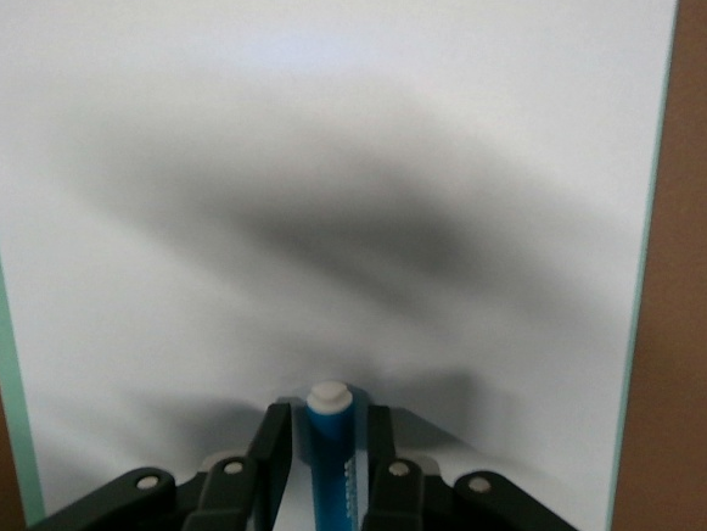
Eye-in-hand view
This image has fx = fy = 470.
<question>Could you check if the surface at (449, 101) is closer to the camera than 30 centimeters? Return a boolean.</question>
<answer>True</answer>
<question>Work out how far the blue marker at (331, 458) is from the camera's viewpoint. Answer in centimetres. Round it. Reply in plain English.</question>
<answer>It's about 16 centimeters away.</answer>
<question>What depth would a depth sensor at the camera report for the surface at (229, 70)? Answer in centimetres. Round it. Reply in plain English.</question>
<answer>Estimated at 14 centimeters.</answer>
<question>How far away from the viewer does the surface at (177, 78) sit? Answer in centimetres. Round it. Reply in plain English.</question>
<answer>Somewhere near 14 centimeters.</answer>
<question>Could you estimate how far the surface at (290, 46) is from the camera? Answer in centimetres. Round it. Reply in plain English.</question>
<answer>About 14 centimeters from the camera.</answer>
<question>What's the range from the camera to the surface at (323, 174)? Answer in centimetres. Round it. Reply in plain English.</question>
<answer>The surface at (323, 174) sits about 15 centimeters away.</answer>
